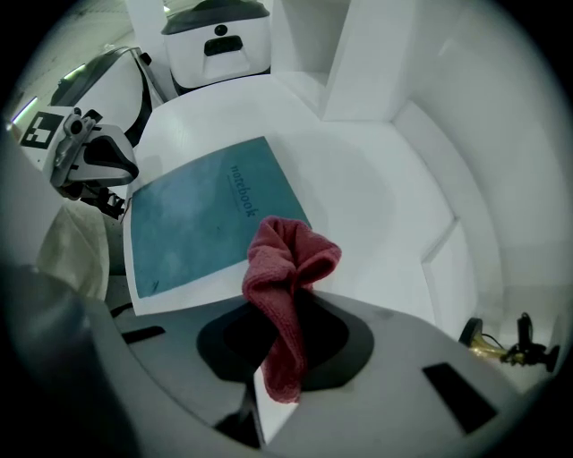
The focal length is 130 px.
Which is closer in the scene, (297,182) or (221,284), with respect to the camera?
(221,284)

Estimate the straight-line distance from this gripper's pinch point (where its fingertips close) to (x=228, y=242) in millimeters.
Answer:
65

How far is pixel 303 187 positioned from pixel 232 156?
0.326 feet

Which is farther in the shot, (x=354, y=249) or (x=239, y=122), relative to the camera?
(x=239, y=122)

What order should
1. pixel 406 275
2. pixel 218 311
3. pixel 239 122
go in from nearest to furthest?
pixel 218 311 → pixel 406 275 → pixel 239 122

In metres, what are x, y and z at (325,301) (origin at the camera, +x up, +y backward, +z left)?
(-0.048, -0.077, -0.024)

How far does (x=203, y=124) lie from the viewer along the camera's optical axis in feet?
0.609

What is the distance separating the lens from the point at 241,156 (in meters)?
0.156

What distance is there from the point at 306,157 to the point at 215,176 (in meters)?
0.122

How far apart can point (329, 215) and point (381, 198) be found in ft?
0.302

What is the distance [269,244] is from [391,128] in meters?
0.388

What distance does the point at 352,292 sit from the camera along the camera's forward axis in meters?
0.132

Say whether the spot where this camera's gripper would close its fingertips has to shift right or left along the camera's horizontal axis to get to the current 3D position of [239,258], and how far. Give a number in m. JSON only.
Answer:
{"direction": "left", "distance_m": 0.039}

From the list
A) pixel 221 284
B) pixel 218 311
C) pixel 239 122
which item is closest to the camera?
pixel 218 311

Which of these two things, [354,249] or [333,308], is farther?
[354,249]

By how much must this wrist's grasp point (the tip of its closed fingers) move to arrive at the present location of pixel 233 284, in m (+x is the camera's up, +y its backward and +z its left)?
(-0.006, -0.015, 0.047)

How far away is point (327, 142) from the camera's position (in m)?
0.190

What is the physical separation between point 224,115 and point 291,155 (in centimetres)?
16.1

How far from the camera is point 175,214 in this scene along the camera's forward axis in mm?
128

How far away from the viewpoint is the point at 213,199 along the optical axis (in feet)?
0.449

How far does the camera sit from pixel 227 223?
0.131 meters

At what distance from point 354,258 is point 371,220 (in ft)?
0.185

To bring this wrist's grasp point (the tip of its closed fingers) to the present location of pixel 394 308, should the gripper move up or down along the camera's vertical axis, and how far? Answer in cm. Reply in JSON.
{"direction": "down", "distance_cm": 5.3}

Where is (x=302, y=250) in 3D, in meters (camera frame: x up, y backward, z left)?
(-0.021, -0.106, -0.011)

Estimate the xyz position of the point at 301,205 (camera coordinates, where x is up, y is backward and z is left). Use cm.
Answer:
(2.3, -15.4, -1.5)

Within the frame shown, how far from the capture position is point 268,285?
81 mm

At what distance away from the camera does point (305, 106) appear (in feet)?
0.715
